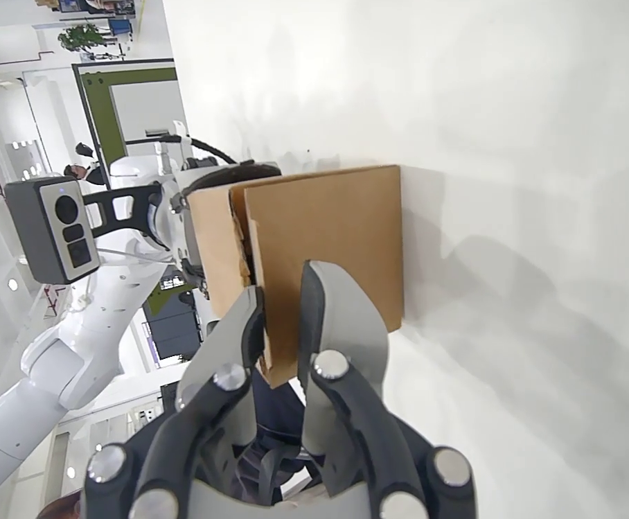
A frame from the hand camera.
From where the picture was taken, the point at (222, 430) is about 7.3 centimetres away.
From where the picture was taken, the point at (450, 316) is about 14.4 centimetres away.
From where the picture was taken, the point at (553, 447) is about 11.1 centimetres away.
